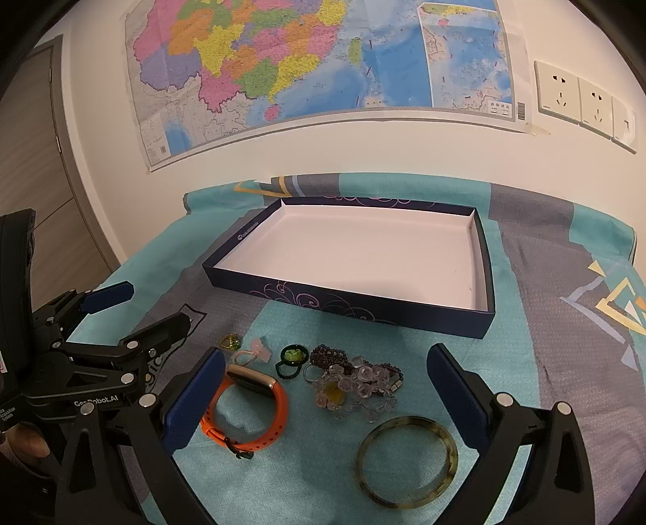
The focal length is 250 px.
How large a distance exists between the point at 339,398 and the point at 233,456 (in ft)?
0.285

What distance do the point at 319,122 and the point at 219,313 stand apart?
1.117ft

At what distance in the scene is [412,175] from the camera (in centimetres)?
35.6

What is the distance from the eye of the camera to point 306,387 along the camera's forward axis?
0.168 metres

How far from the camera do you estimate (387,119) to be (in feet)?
1.046

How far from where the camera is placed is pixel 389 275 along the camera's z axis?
0.245 meters

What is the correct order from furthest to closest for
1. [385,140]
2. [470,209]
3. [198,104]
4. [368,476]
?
1. [198,104]
2. [385,140]
3. [470,209]
4. [368,476]

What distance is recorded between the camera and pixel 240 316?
9.33 inches

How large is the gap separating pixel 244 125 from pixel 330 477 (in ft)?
1.780

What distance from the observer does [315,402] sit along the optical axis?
0.158 m

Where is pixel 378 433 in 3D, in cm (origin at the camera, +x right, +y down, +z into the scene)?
(3.4, 9.7, 13.1)

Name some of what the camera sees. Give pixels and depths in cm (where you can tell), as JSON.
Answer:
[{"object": "mottled bangle", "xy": [408, 460]}, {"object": "green flower ring", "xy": [293, 355]}, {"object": "shallow navy box", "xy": [343, 301], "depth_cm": 20.1}, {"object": "orange watch band", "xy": [259, 416]}, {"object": "gold-green ring", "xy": [230, 342]}]

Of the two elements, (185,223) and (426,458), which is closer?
(426,458)

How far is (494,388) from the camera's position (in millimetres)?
133

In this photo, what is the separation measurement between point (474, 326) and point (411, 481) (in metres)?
0.120

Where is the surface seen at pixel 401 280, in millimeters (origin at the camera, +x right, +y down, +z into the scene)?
(76, 1, 237)

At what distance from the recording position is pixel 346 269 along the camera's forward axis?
264mm

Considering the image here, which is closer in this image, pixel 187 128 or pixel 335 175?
pixel 335 175
